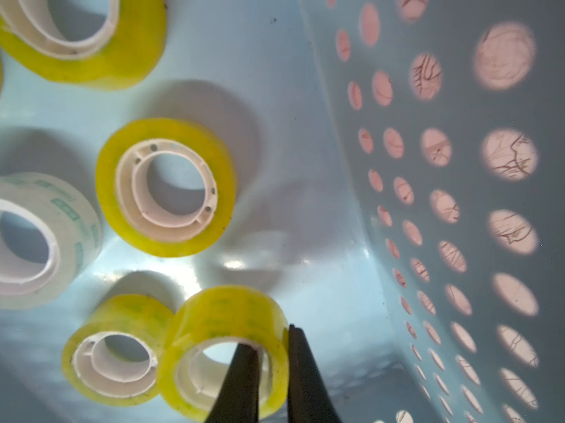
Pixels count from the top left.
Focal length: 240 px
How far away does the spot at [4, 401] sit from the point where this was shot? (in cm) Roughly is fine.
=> 11 centimeters
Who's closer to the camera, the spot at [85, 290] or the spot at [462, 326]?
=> The spot at [462, 326]
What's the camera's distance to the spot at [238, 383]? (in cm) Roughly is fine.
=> 7 centimeters
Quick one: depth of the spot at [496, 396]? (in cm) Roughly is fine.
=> 8 centimeters
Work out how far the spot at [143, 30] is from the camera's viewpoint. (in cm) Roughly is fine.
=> 7 centimeters
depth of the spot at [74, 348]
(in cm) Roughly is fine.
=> 10 centimeters
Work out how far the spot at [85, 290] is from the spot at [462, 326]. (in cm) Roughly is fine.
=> 16 centimeters
